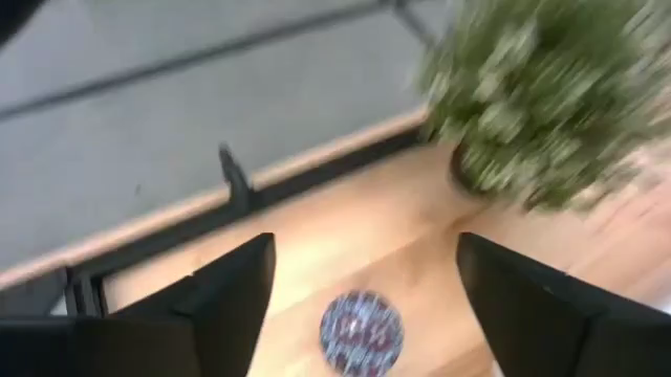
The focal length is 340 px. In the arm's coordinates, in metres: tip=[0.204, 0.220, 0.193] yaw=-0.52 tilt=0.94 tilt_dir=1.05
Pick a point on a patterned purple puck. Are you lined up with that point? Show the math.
Patterned purple puck: at (362, 328)
Spot straight below the gripper: (353, 343)
Gap right in the image ≈ 0.006 m
Gap up in the image ≈ 0.009 m
Image right, in the arm's axes = (cos(yaw), sin(yaw)) = (cos(-0.52), sin(-0.52)) = (0.868, -0.497)
Image up, in the arm's axes = (-sin(yaw), cos(yaw)) = (0.497, 0.868)
Move = gap right × image right + gap up × image up = 0.006 × (0.868, -0.497) + 0.009 × (0.497, 0.868) = (0.010, 0.005) m
Target = tip + move = (0.204, 0.220) + (0.010, 0.005) = (0.214, 0.225) m
Distance to move = √(0.010² + 0.005²) = 0.011 m
Lined up (within 0.02 m)? 0.011 < 0.02, so yes
